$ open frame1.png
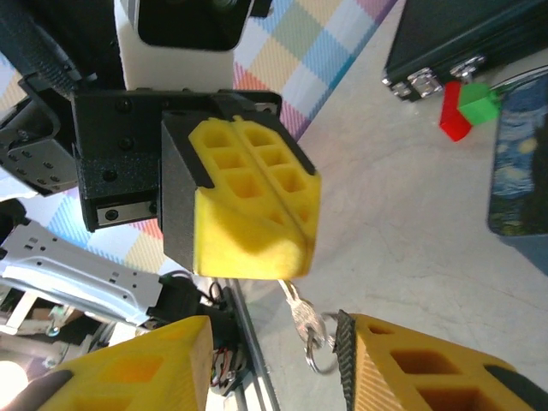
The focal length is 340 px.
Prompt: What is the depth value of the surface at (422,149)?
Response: 41.2 cm

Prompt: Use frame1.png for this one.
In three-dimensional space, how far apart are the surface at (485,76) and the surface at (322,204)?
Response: 26.6 cm

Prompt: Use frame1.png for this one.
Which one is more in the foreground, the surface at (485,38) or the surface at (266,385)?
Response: The surface at (485,38)

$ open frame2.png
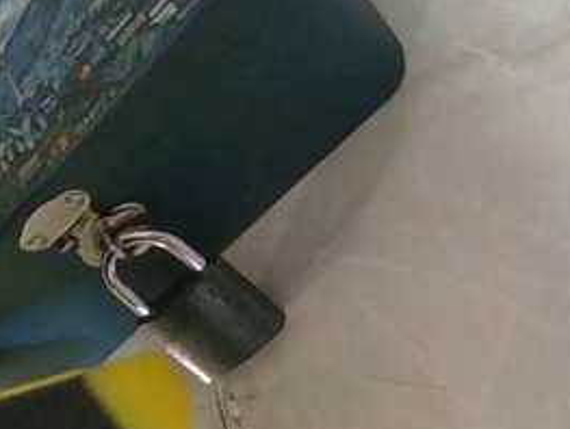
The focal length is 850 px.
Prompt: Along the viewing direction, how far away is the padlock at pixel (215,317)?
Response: 23.3 cm

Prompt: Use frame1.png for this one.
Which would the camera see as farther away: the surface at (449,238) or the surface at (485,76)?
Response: The surface at (485,76)

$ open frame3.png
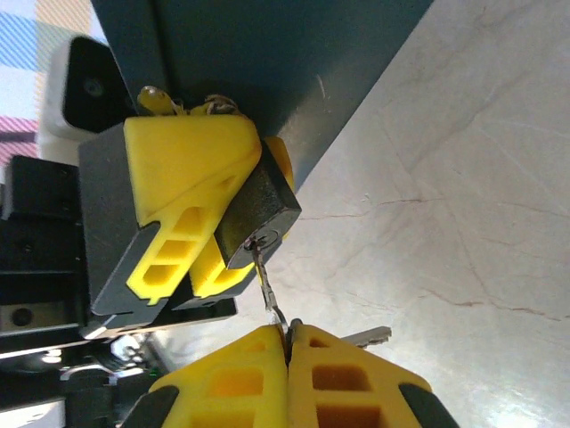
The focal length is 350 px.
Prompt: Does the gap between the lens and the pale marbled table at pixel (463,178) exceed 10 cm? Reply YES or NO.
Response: YES

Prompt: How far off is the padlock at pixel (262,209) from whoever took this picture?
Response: 10.3 cm

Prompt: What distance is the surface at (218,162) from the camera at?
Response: 9.8 cm

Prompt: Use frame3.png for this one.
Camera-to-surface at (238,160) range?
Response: 10.0 cm

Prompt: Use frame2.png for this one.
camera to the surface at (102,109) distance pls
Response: 19.6 cm

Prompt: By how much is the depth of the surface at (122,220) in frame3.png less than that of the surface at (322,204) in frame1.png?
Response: 43.3 cm

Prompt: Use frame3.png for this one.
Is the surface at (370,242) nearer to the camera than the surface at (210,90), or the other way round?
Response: The surface at (210,90)

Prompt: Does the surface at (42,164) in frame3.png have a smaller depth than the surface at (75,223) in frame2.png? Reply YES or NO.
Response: YES

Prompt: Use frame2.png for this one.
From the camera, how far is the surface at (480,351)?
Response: 20.8 cm

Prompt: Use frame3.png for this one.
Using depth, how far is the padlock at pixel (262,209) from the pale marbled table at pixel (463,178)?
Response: 10.8 cm

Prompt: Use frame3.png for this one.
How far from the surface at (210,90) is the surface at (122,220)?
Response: 4.8 cm

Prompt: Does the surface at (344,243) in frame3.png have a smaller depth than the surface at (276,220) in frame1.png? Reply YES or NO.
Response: NO

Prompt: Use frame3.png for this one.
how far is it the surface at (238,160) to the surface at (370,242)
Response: 12.8 cm

